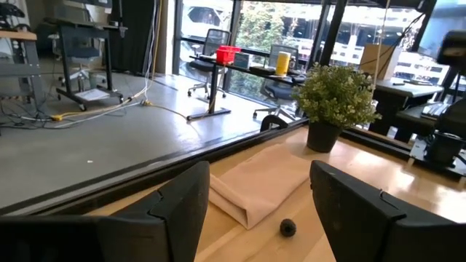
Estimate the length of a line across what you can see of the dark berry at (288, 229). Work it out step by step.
Actual size ≈ 2.4 cm
Opposite edges: (288, 218), (288, 236)
Size in the image = 236 - 218 = 18 px
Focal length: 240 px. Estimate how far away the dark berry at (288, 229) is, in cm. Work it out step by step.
Depth = focal length · actual size / size in the image = 240 · 2.4 / 18 = 32.0 cm
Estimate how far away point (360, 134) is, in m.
0.758
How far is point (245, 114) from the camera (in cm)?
336.8
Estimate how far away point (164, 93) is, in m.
3.762
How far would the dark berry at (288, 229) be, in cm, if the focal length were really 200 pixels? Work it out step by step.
Depth = focal length · actual size / size in the image = 200 · 2.4 / 18 = 26.7 cm
